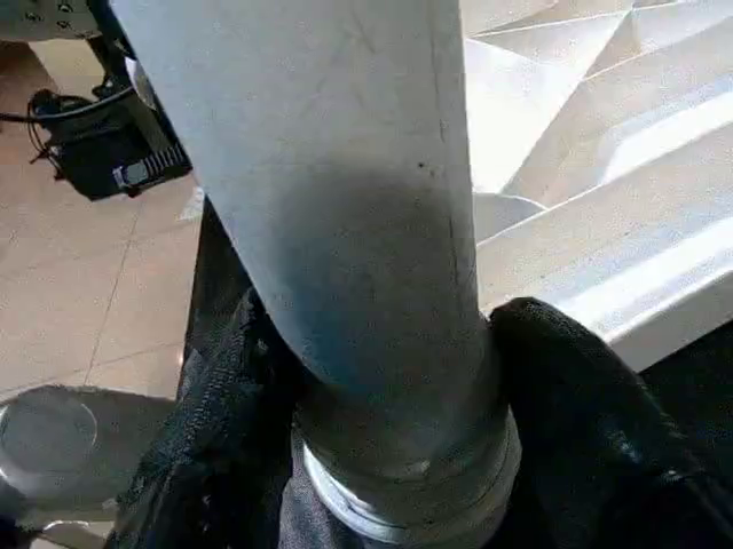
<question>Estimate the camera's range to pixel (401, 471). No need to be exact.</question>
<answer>0.10 metres</answer>
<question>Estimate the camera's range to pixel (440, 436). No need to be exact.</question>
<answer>0.09 metres</answer>
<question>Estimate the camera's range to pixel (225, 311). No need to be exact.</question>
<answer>0.21 metres</answer>
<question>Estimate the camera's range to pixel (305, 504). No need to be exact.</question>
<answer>0.15 metres</answer>
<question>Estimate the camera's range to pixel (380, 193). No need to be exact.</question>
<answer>0.06 metres</answer>
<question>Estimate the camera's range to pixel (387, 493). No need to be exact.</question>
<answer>0.10 metres</answer>
